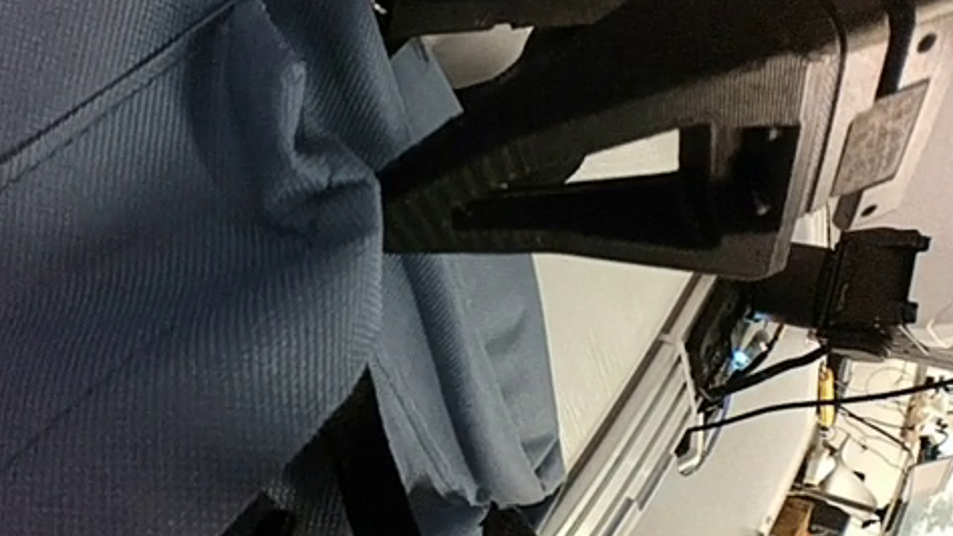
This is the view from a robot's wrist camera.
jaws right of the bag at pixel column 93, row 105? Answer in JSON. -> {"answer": true}
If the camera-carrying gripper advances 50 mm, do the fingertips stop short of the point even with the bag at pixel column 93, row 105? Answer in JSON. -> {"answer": false}
